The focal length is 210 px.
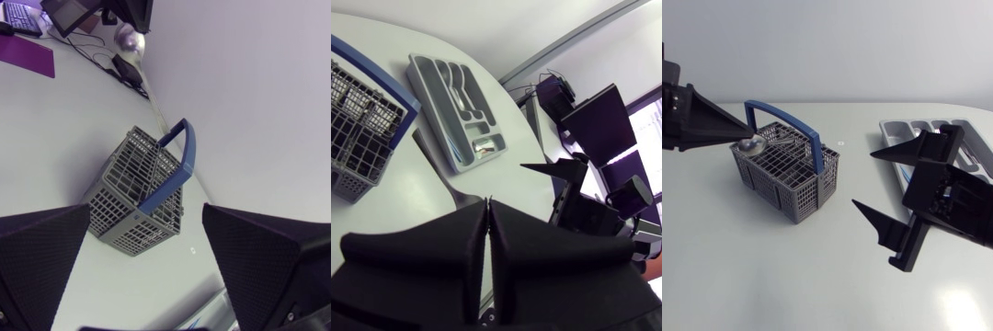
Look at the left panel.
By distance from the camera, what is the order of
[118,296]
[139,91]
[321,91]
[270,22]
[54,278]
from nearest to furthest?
[54,278] < [118,296] < [321,91] < [270,22] < [139,91]

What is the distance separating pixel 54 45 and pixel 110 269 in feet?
2.931

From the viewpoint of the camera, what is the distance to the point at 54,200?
1.057ft

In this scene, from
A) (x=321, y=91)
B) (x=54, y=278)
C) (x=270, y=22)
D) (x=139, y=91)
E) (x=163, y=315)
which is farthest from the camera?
(x=139, y=91)

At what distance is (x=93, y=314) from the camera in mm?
237

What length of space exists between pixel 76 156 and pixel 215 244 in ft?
1.324

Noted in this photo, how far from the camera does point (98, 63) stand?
0.887m

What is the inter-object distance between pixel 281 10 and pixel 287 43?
19.6cm

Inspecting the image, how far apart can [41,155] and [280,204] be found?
70.8 centimetres

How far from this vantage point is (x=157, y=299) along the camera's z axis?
0.336 meters

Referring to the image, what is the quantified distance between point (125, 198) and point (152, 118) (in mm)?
689

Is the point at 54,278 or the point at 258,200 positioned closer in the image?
the point at 54,278

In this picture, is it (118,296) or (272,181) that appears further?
(272,181)

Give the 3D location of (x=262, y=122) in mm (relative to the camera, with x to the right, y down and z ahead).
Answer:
(359, -152, 700)

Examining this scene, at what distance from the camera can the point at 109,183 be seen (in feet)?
0.906

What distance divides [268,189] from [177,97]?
0.592 m

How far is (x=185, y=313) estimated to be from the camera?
35.1cm

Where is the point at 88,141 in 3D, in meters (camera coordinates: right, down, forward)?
(-0.191, -0.058, 0.494)

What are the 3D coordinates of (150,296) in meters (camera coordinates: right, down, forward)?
(-0.023, 0.242, 0.330)

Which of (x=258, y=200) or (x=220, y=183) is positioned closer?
(x=258, y=200)

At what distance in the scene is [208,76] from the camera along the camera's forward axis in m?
0.860

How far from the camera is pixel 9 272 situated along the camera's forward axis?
0.128ft

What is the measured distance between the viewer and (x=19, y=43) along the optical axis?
0.516m
